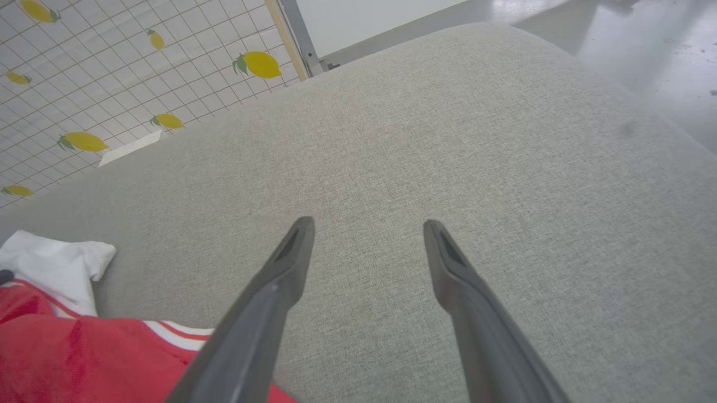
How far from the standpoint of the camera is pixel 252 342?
0.201 feet

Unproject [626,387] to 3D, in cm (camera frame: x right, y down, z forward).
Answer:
(13.5, 9.6, 13.3)

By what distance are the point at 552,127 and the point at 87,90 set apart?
3.373 feet

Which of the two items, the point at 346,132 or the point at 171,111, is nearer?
the point at 346,132

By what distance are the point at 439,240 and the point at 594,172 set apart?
0.600ft

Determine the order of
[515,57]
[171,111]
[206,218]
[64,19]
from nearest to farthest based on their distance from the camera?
[206,218], [515,57], [64,19], [171,111]

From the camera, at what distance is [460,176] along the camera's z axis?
0.217 m

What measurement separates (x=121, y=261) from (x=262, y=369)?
261mm

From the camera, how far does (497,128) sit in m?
0.240

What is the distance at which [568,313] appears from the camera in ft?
0.506

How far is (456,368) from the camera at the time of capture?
0.149 m

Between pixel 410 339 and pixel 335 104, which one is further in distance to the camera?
pixel 335 104

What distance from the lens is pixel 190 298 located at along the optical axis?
0.666ft

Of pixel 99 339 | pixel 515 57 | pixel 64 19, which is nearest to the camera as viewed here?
pixel 99 339

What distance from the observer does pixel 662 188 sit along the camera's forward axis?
18.6cm

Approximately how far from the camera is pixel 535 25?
0.934 meters

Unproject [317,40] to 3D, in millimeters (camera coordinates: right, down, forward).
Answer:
(-143, -543, 938)

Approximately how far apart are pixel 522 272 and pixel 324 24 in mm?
988

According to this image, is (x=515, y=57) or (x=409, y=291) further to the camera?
(x=515, y=57)

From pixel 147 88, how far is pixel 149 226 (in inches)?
27.67

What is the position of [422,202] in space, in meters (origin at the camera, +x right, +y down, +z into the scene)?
(0.048, 0.002, 0.210)

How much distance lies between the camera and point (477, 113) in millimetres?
255

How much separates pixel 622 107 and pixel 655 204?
10.2cm
